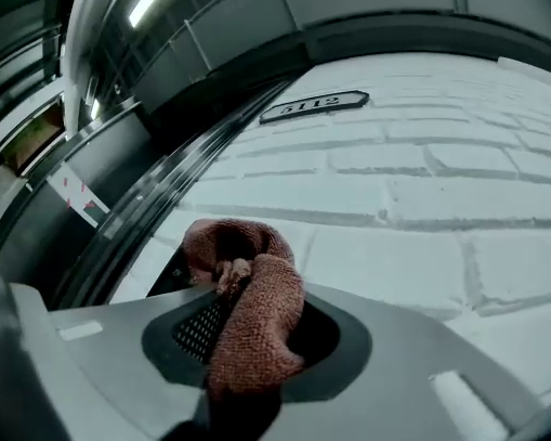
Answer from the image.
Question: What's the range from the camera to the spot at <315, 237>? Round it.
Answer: 14 centimetres

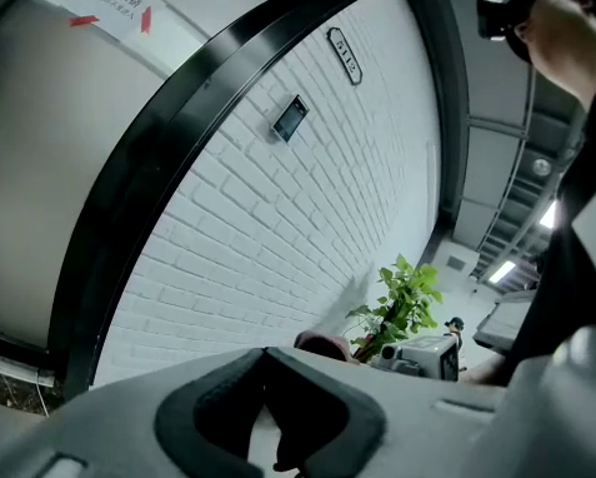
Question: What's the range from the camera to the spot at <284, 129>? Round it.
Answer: 54 centimetres

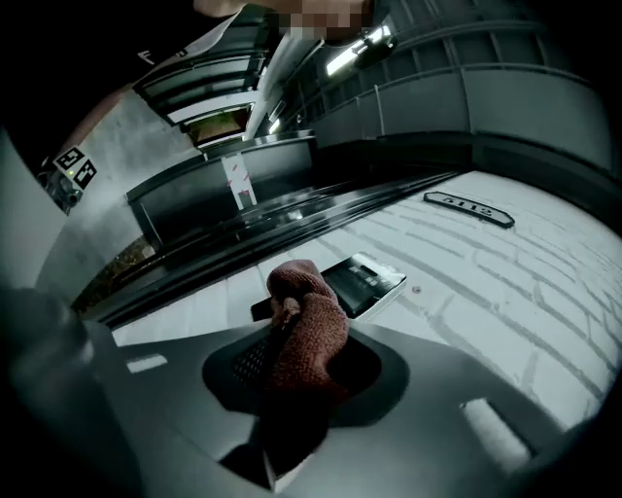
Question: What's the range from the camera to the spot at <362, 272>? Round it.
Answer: 15 centimetres

